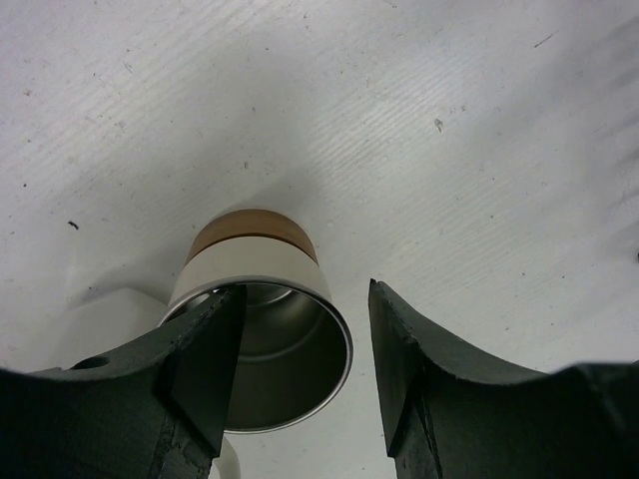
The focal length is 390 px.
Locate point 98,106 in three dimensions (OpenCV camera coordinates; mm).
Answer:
(-102, -61, 173)

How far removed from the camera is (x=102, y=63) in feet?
0.545

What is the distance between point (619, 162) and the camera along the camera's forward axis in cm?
22.9

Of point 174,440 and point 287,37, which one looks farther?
point 287,37

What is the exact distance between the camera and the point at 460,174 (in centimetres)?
21.7

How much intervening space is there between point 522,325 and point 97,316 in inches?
10.74

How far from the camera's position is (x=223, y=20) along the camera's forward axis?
166 millimetres

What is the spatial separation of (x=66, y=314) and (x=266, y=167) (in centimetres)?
14.1

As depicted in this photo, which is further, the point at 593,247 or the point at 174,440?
the point at 593,247

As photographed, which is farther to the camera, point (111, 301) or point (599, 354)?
point (599, 354)

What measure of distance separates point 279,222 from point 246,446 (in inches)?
7.45

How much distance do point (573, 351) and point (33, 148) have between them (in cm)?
37.2

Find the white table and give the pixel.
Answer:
(449, 120)

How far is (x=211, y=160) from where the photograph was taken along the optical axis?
19.2cm

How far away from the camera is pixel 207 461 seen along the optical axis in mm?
100

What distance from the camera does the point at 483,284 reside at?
0.838 feet

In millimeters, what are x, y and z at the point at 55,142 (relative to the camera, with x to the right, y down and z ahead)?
(-125, -46, 177)

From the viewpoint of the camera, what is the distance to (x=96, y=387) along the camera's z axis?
2.03 inches
